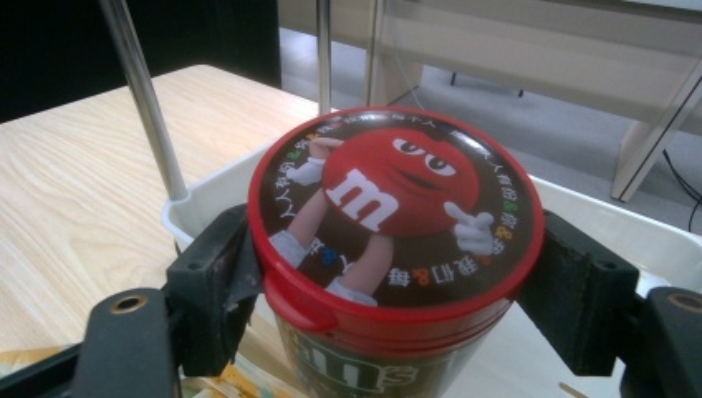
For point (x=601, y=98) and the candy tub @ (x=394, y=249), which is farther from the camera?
Probably point (x=601, y=98).

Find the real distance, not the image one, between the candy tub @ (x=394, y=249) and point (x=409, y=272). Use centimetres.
roughly 0.6 centimetres

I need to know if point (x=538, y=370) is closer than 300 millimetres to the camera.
yes

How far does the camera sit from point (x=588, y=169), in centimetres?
152.2 centimetres, roughly.

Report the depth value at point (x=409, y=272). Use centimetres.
6.8 centimetres or so.

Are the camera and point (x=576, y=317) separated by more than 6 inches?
no

